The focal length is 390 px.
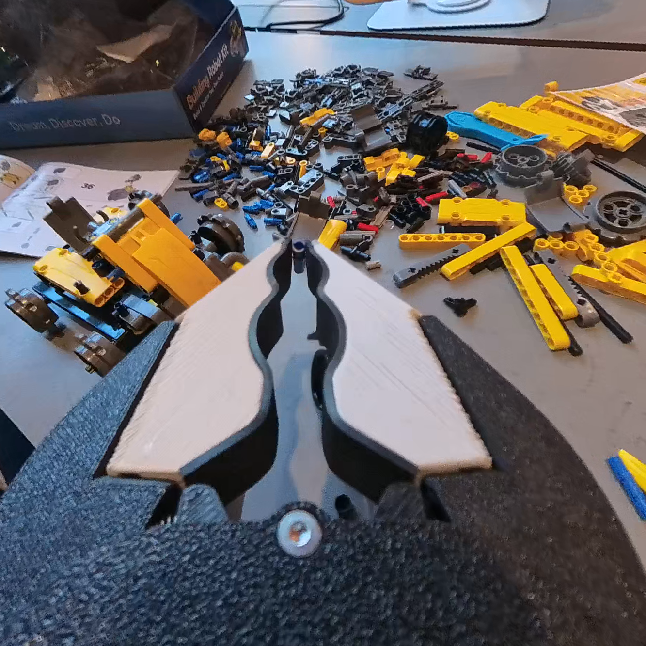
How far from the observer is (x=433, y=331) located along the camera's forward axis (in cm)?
9.5

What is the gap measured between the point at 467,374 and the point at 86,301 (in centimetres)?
23.4

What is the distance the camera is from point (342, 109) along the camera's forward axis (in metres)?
0.38

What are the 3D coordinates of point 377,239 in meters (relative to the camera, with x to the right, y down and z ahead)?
(0.039, -0.064, 0.282)

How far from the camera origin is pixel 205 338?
0.294ft

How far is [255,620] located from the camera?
0.156ft

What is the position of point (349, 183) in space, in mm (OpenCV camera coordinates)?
(21, -120, 317)

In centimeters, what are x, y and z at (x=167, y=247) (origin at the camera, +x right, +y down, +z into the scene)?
(-8.7, -4.4, 20.9)

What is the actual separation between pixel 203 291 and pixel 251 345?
0.471 feet

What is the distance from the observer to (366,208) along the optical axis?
285 mm

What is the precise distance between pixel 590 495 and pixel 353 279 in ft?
0.23

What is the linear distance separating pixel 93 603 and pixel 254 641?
0.063 ft

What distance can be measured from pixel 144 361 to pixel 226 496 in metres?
0.03

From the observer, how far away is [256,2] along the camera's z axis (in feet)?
2.23

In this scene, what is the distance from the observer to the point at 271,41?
548 millimetres

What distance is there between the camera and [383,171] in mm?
313

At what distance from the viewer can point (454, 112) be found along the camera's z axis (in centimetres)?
35.1
